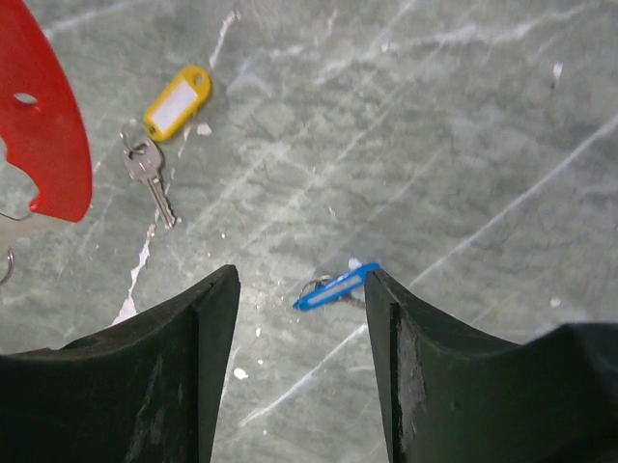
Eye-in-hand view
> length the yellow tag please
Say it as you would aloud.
five centimetres
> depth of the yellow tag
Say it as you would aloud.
twenty-one centimetres
